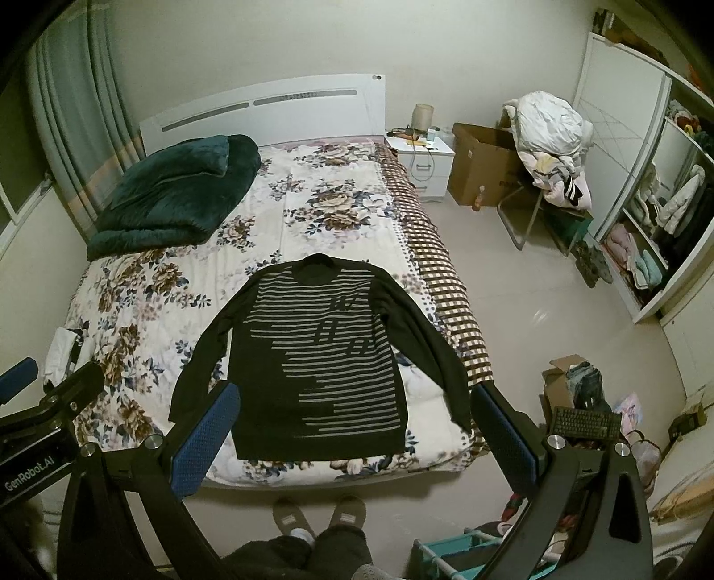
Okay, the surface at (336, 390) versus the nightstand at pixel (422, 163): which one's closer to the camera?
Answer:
the surface at (336, 390)
